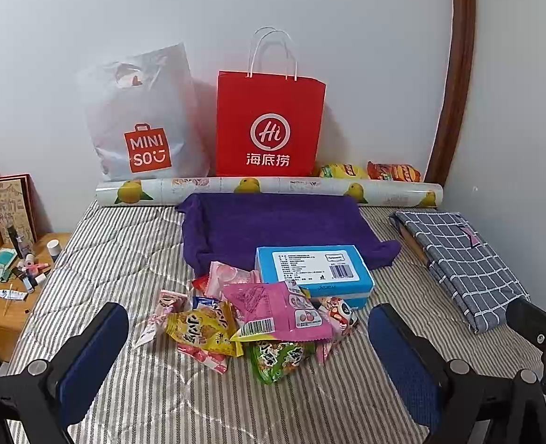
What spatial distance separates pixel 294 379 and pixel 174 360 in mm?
145

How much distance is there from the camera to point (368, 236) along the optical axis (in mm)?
529

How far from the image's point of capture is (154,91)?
45.8cm

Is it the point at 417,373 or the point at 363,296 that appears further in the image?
the point at 363,296

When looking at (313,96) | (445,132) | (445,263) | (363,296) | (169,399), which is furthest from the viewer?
(445,132)

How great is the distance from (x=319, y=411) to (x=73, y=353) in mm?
291

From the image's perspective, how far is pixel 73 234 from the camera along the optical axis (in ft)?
1.523

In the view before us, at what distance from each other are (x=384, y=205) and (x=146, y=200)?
56.0 centimetres

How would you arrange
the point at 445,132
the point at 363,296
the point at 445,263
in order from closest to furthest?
the point at 363,296 < the point at 445,263 < the point at 445,132

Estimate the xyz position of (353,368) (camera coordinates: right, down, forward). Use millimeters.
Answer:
(104, 183, 320)

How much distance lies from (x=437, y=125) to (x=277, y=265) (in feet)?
2.495

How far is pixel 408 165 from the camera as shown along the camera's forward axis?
796mm

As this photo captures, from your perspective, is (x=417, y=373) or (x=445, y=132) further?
(x=445, y=132)

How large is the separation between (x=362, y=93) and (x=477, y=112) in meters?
0.373

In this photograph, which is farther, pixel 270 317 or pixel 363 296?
pixel 363 296

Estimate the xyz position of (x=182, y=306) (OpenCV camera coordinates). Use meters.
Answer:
(-0.125, 0.118, 0.377)

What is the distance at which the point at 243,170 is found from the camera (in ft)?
2.082

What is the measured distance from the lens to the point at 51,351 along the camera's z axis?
0.853 feet

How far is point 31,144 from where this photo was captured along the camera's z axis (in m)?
0.571

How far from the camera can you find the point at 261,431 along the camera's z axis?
244 millimetres

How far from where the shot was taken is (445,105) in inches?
29.16

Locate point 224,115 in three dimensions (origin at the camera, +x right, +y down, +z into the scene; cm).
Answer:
(-9.6, -21.6, 55.5)

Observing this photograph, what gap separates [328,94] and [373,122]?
0.162 meters
